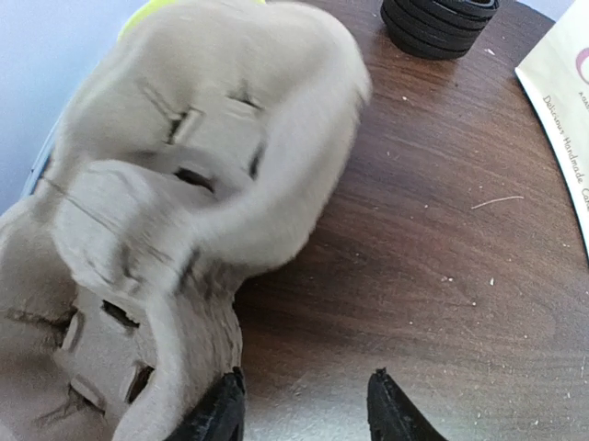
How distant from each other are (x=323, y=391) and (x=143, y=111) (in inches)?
6.80

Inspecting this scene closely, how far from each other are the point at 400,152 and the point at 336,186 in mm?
55

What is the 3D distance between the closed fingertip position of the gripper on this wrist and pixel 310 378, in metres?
0.082

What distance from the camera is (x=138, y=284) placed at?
82 mm

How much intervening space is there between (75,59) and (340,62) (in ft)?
1.102

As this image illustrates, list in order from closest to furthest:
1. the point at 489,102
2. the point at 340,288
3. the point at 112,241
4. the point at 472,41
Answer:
the point at 112,241 → the point at 340,288 → the point at 472,41 → the point at 489,102

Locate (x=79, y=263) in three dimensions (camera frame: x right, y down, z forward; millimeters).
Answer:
(-71, 11, 80)

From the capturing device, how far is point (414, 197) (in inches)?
7.79

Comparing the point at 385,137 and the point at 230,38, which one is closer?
the point at 230,38

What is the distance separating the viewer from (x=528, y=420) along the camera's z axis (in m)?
0.158

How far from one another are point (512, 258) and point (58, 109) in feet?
1.483

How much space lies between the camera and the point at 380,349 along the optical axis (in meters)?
0.173

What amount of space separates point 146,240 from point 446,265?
17.5 cm

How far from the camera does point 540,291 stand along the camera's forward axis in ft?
0.601

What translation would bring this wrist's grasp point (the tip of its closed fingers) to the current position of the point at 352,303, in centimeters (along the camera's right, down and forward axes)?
(2.9, -0.8, 8.6)

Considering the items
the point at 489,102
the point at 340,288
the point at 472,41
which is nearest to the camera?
the point at 340,288

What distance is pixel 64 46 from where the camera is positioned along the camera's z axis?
22.2 centimetres

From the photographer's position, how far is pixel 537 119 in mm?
224

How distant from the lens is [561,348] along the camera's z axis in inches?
6.76

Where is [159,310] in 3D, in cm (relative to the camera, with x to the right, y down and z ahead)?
(-4.1, 2.4, 8.1)

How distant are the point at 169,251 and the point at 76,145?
61 millimetres

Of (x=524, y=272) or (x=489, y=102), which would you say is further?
(x=489, y=102)

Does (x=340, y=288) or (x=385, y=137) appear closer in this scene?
(x=340, y=288)

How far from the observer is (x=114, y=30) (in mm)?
279

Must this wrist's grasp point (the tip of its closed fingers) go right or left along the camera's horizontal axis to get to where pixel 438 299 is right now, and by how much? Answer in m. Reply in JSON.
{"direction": "right", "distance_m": 0.085}

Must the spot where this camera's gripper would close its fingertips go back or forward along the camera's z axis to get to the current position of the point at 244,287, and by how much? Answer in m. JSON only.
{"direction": "forward", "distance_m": 0.086}

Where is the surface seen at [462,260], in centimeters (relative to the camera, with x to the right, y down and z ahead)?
(10.6, 2.1, 18.8)
